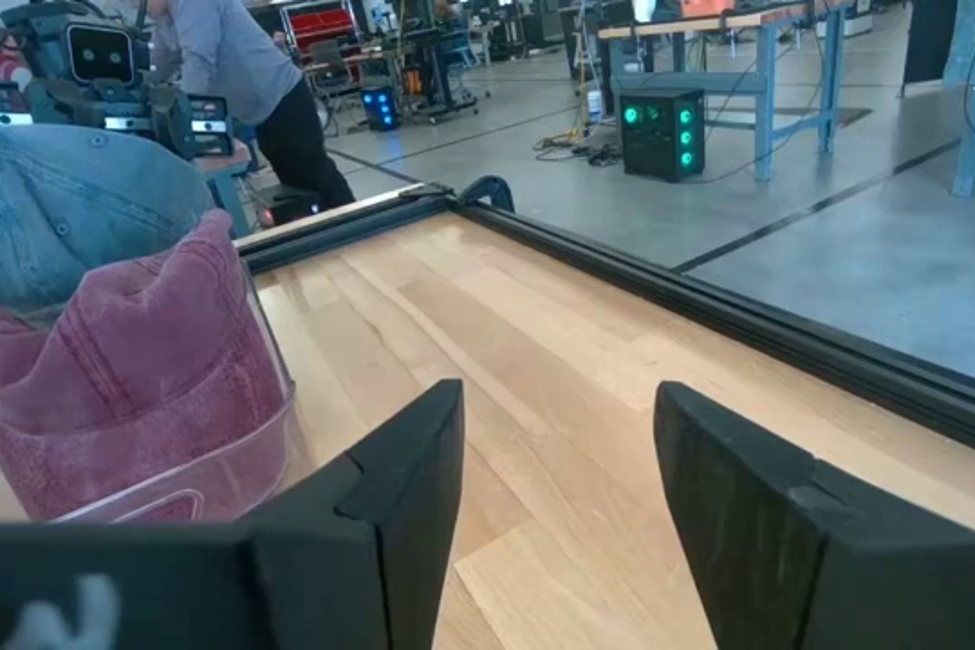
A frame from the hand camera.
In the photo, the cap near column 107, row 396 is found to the left of the gripper.
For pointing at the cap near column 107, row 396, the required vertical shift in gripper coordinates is down.
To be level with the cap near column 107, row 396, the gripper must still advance 17.2 cm.
